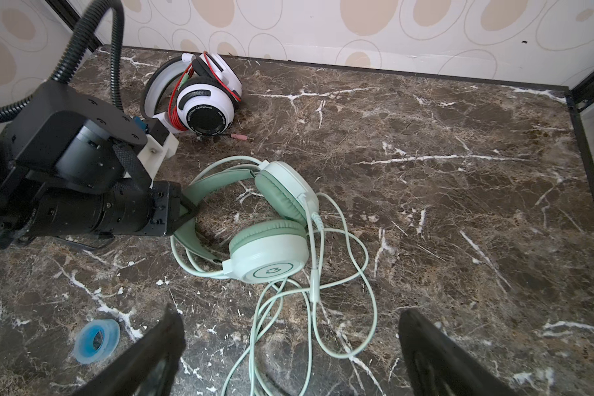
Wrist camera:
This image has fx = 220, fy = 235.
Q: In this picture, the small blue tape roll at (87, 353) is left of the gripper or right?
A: Left!
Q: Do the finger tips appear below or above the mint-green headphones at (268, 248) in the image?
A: The finger tips appear below the mint-green headphones at (268, 248) in the image.
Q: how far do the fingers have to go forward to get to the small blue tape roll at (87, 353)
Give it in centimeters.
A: About 12.1 cm along the axis.
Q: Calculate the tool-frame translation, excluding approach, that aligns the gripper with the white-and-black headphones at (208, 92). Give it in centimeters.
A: The gripper should go 13.7 cm to the left and 6.3 cm up.
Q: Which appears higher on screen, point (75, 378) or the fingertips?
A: The fingertips are higher in the picture.
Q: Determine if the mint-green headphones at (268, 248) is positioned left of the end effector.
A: yes
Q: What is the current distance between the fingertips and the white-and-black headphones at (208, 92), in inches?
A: About 14.8 in straight-line.
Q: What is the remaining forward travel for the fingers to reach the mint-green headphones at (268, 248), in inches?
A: Still 4.6 in.
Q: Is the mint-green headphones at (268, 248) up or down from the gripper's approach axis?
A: To aim directly at the mint-green headphones at (268, 248), the end effector must shift, in its own frame, down.
